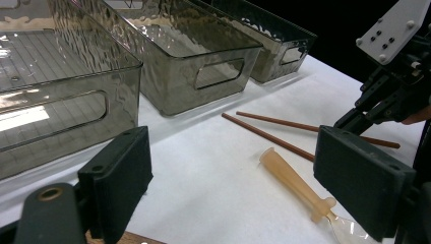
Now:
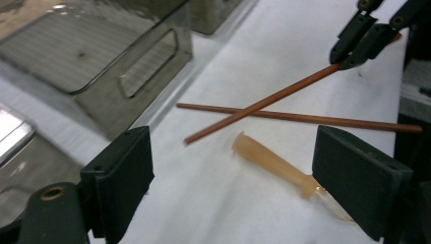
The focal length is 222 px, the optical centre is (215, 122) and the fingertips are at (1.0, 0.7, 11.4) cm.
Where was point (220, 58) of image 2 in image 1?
[263, 100]
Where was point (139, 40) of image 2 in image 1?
[223, 51]
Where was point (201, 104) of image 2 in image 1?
[241, 120]
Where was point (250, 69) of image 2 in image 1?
[285, 115]
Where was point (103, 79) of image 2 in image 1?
[191, 61]
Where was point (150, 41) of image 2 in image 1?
[228, 57]
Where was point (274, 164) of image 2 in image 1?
[295, 182]
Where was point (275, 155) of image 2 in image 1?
[297, 175]
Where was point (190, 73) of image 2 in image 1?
[238, 100]
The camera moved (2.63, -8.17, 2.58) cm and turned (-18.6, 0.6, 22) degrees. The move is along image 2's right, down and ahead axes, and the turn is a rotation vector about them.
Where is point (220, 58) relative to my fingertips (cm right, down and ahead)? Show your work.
Same point in image 1: (263, 100)
Lens distortion: small
Corrected for the turn = (263, 100) rotated by (18.6, -0.6, -22) degrees = (238, 5)
Disparity in y = 5 - 58 = -53 px
Pixels from centre = 5 - 122 = -117 px
Depth = (focal length × move down - pixels from centre × move ahead) / disparity = (222 × (-8.17) - (-117) × 2.58) / (-53) = (-1813.74 - (-301.86)) / (-53) = -1511.88 / (-53) = 28.5 cm
Right of the camera = (x - centre x) × depth / focal length = (220 - 215) × 28.5 / 222 = 0.6 cm
Down from the camera = (y - centre y) × depth / focal length = (58 - 122) × 28.5 / 222 = -8.2 cm
Offset = (right, down, depth) - fingertips = (0.6, -8.2, 28.5) - (1.0, 0.7, 11.4) = (-0.4, -8.9, 17.1) cm
Is that point where the fingertips would close? no
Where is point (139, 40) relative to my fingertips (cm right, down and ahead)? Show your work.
Same point in image 1: (223, 51)
Lens distortion: small
Corrected for the turn = (223, 51) rotated by (18.6, -0.6, -22) degrees = (174, -36)
Disparity in y = -36 - 40 = -76 px
Pixels from centre = -36 - 122 = -158 px
Depth = (focal length × move down - pixels from centre × move ahead) / disparity = (222 × (-8.17) - (-158) × 2.58) / (-76) = (-1813.74 - (-407.64)) / (-76) = -1406.1 / (-76) = 18.5 cm
Right of the camera = (x - centre x) × depth / focal length = (139 - 215) × 18.5 / 222 = -6.3 cm
Down from the camera = (y - centre y) × depth / focal length = (40 - 122) × 18.5 / 222 = -6.8 cm
Offset = (right, down, depth) - fingertips = (-6.3, -6.8, 18.5) - (1.0, 0.7, 11.4) = (-7.3, -7.5, 7.1) cm
Is that point where the fingertips would close? no
